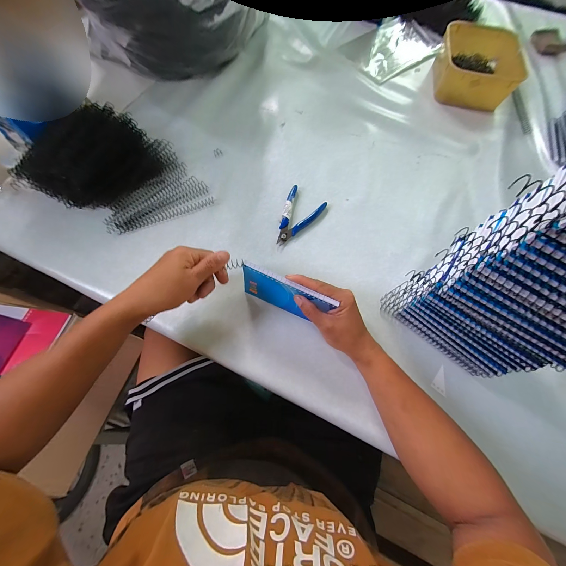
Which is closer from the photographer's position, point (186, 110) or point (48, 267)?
point (48, 267)

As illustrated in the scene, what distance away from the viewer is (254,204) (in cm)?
42.8

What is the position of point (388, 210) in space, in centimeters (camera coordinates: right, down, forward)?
(19.1, -13.2, 43.2)

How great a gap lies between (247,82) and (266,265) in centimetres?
46.6

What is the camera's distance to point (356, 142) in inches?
19.30

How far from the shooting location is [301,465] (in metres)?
0.380

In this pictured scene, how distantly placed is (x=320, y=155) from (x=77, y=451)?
718 millimetres

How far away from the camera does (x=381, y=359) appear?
0.957 ft

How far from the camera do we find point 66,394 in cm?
23.9

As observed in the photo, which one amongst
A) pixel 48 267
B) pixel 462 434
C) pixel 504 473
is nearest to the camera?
pixel 462 434

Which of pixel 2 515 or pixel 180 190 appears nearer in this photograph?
pixel 2 515

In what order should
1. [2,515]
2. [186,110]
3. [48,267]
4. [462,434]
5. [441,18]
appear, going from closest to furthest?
[2,515] < [462,434] < [48,267] < [186,110] < [441,18]

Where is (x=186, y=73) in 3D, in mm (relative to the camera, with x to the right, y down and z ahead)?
(-211, -461, 523)

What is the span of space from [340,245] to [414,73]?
538 mm

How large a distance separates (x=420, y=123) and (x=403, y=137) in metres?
0.066

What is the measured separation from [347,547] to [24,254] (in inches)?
22.87

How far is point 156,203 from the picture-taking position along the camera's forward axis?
420 millimetres

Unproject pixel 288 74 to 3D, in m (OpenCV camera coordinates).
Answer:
(0.012, -0.487, 0.557)

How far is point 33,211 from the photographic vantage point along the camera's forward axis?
0.406 metres

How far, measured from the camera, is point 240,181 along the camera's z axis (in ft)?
1.463

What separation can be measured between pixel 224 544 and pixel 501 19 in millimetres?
1252

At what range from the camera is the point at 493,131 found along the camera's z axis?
516mm
